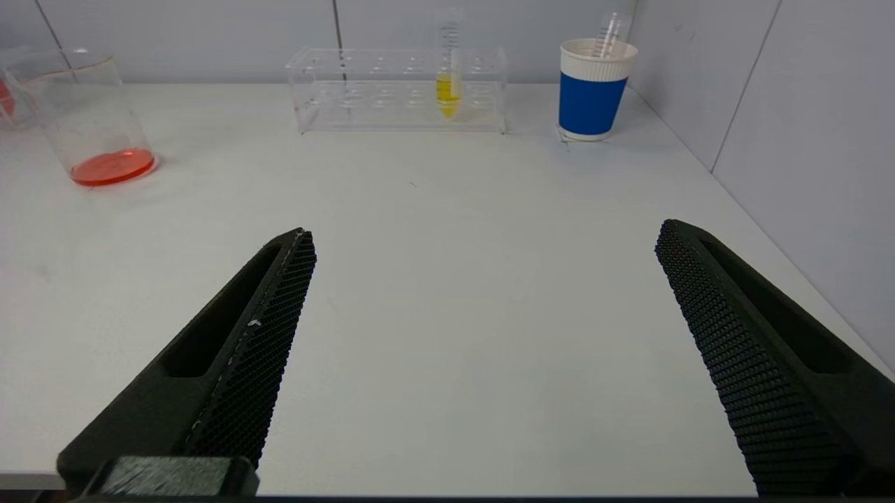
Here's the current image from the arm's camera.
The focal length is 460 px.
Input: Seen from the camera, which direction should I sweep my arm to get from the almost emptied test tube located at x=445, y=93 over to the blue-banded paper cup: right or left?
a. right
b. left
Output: a
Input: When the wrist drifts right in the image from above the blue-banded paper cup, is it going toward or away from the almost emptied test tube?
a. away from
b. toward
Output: a
